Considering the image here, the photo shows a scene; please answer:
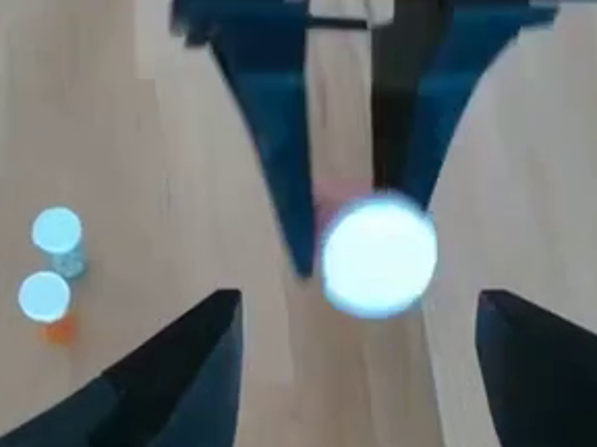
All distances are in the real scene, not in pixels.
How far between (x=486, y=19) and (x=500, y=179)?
0.20m

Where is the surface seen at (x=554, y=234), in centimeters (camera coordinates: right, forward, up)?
(13.1, 34.2, -0.6)

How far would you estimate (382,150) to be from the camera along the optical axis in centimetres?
18.4

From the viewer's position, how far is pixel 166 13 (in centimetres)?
53.3

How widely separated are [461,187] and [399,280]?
20.2 centimetres

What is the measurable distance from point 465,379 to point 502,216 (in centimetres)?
8.9

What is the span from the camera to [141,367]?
79 mm

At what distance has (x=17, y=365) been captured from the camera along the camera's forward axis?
1.320 feet

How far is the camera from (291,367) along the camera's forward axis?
43.7 cm

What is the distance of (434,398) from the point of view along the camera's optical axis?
297 mm

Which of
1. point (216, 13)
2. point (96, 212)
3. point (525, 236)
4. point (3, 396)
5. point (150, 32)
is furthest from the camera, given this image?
point (150, 32)

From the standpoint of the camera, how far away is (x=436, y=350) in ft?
1.00

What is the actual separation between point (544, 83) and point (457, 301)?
0.15 m

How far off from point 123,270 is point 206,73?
0.571 ft

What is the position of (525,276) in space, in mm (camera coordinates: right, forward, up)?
(112, 329, -26)

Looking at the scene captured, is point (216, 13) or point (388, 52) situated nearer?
point (216, 13)

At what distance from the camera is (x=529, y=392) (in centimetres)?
8.6

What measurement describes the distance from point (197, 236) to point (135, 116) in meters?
0.11

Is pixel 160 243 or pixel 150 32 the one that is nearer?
pixel 160 243

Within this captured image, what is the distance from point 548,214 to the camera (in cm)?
34.7

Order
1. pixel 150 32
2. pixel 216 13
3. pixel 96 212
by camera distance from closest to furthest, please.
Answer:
pixel 216 13
pixel 96 212
pixel 150 32

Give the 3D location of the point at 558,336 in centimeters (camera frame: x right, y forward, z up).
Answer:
(3.4, 8.7, -1.5)

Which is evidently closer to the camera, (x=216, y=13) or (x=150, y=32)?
(x=216, y=13)
